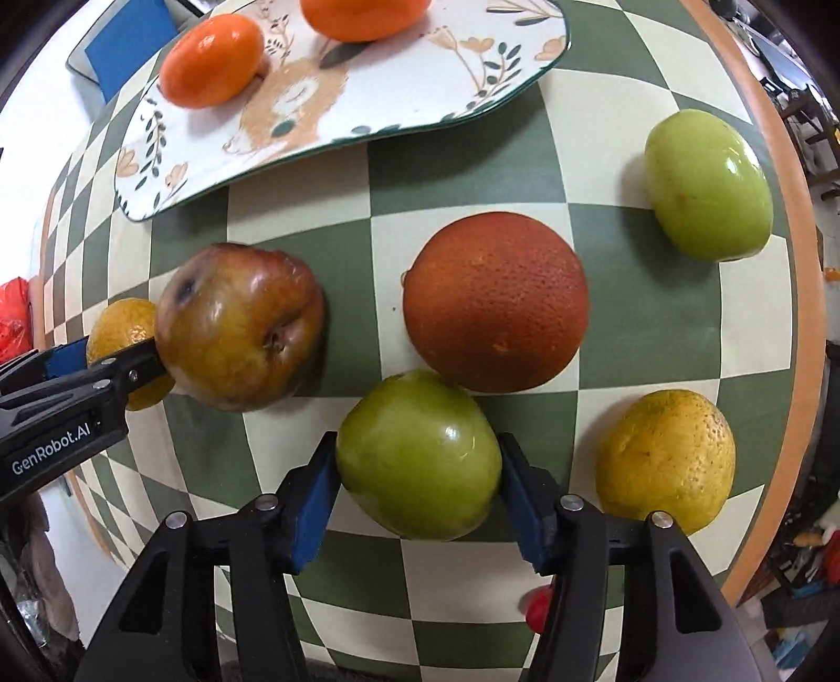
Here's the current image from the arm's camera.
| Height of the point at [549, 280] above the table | 4.5cm |
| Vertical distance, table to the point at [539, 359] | 4.5cm |
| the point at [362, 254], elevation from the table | 0.0cm |
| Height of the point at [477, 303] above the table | 4.8cm |
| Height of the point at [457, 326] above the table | 4.7cm |
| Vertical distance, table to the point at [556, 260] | 4.4cm |
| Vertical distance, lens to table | 12.5cm |
